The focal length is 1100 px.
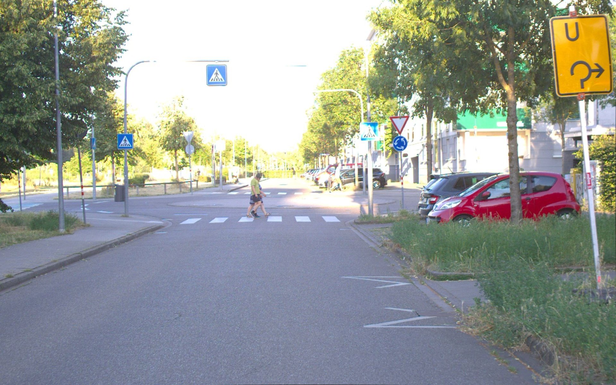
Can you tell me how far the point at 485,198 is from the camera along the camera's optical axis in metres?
24.4

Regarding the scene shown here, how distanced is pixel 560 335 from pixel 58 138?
2278cm

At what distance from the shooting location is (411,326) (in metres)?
11.0

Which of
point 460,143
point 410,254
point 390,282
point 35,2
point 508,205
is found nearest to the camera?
point 390,282

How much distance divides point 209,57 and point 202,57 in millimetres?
275

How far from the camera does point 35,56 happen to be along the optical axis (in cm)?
2743

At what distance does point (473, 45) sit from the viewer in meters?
22.7

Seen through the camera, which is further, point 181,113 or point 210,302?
point 181,113

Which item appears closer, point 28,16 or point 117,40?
point 28,16

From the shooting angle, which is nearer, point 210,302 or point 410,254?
point 210,302

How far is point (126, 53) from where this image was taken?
2913 centimetres

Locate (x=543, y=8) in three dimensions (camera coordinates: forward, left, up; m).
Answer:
(19.66, -4.25, 3.20)

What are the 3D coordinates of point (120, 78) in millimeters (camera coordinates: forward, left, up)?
(30935, 5216, 3074)

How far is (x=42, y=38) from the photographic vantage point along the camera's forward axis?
88.9 feet

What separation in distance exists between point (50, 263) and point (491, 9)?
881 cm

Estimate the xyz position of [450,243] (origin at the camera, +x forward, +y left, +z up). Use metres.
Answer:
(16.88, -2.23, -0.83)

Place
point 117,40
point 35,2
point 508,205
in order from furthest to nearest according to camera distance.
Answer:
point 117,40 > point 35,2 > point 508,205

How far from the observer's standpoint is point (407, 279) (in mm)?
15955

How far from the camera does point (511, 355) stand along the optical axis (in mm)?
9231

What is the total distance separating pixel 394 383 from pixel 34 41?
67.4ft

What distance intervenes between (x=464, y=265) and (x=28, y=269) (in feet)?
22.2

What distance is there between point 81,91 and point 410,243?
38.2 feet

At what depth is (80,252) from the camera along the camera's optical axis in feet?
69.0
